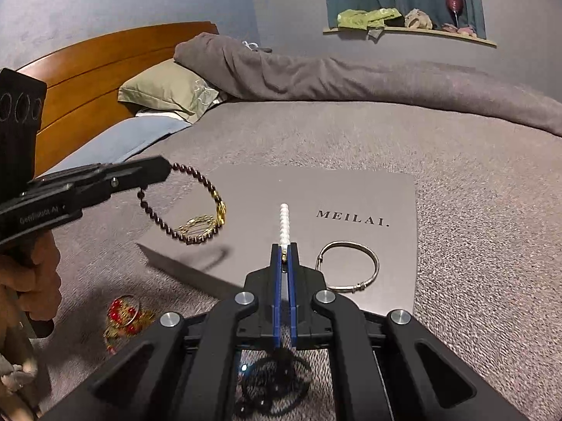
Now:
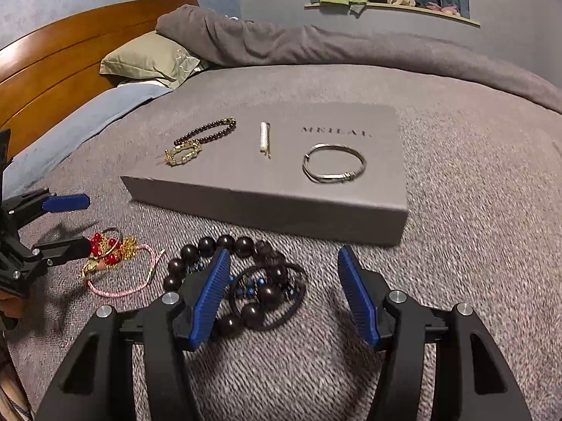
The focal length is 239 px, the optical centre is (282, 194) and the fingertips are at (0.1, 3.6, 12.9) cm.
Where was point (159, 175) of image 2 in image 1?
[174, 252]
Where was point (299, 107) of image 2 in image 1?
[316, 172]
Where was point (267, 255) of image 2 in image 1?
[278, 351]
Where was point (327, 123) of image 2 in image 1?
[344, 207]
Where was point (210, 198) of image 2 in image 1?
[226, 287]
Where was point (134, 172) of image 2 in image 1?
[150, 240]
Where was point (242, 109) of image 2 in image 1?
[260, 166]
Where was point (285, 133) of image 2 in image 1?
[301, 216]
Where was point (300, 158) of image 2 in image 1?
[314, 256]
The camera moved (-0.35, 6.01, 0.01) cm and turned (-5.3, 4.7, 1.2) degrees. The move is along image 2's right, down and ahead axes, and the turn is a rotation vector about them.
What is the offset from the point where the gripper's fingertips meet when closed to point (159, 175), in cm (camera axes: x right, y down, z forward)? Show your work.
In image 1: (174, 252)
Lens distortion: too large to triangulate
Depth ≈ 20.7 cm
Right of the camera ≈ -11.8 cm
Down from the camera ≈ -1.9 cm
Offset = (right, down, depth) − fingertips = (-11.8, -1.9, 20.7) − (0.1, 3.6, 12.9) = (-11.9, -5.5, 7.8) cm
Between the fingers? no
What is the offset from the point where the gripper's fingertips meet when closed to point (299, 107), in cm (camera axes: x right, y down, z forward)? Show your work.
In image 1: (316, 172)
Lens distortion: too large to triangulate
Depth ≈ 27.6 cm
Right of the camera ≈ 2.1 cm
Down from the camera ≈ -10.6 cm
Offset = (right, down, depth) − fingertips = (2.1, -10.6, 27.6) − (0.1, 3.6, 12.9) = (2.0, -14.2, 14.7) cm
Between the fingers? no
